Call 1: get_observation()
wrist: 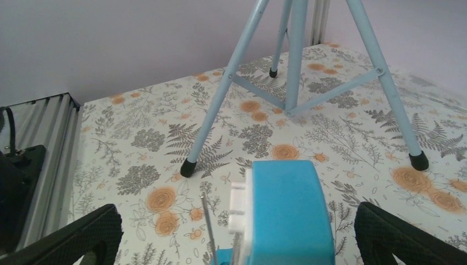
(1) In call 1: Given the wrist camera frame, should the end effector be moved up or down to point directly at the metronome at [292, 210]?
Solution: up
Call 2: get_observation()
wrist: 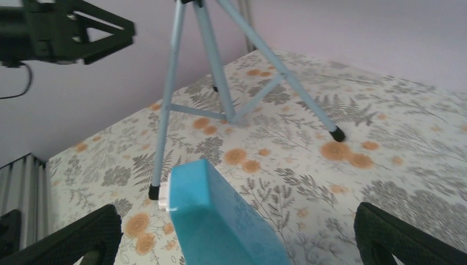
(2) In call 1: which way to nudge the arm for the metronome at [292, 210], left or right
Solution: right
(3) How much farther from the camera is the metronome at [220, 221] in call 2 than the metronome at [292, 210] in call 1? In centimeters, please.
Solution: 5.7 cm
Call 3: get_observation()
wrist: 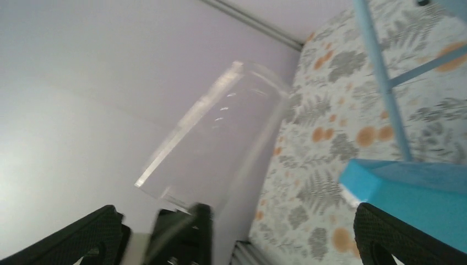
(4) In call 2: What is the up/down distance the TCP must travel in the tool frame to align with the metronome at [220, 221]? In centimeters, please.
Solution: down 3.1 cm
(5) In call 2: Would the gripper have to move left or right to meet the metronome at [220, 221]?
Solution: left
